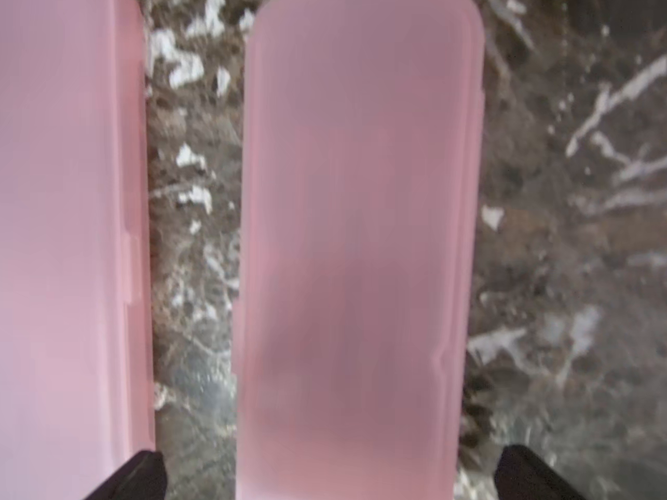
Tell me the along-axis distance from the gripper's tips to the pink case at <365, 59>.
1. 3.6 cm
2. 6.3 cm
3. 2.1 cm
2. 6.3 cm
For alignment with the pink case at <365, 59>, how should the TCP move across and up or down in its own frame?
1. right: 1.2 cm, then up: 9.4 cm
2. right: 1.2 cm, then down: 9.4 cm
1. right: 1.2 cm, then up: 9.4 cm
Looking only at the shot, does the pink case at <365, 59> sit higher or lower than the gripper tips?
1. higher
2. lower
1. higher
